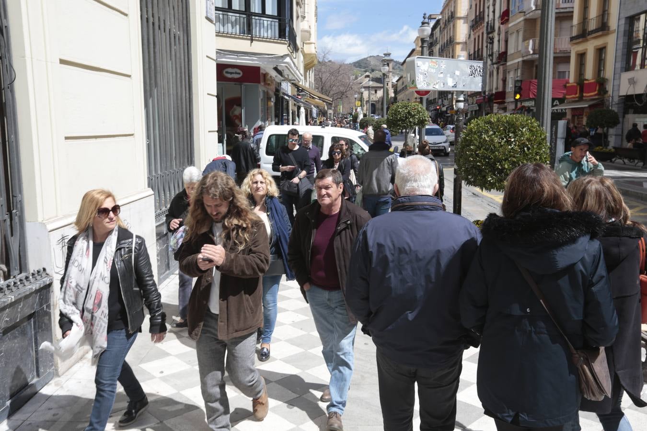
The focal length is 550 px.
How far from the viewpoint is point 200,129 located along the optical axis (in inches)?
346

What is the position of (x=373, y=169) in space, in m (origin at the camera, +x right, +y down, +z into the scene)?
(0.73, -0.68, 8.20)

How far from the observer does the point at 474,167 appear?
738 centimetres

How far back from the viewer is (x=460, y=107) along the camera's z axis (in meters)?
9.73

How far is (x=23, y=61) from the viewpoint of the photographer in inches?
157

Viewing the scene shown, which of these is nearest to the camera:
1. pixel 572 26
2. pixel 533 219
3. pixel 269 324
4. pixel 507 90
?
pixel 533 219

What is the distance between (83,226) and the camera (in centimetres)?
321

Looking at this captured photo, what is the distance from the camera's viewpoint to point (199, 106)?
8.73 meters

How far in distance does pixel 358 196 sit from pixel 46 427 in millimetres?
5746

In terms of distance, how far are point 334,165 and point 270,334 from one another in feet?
14.9

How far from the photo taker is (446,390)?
112 inches

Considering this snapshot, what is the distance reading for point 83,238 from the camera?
321 cm

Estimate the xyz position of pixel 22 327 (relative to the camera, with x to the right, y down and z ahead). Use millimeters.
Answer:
(-2098, 781, 3871)

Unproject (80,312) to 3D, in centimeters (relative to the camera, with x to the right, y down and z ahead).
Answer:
(-140, 56, 320)

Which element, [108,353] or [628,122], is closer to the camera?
[108,353]

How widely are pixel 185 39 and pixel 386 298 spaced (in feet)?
22.3

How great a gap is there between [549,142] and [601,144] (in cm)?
2315

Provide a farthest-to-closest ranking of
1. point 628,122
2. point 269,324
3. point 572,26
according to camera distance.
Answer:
point 572,26 → point 628,122 → point 269,324

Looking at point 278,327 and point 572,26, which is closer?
point 278,327

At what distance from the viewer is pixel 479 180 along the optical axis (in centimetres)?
740

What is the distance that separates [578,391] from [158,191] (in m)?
5.93

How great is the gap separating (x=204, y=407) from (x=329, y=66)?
224 feet

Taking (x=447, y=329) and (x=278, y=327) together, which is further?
(x=278, y=327)
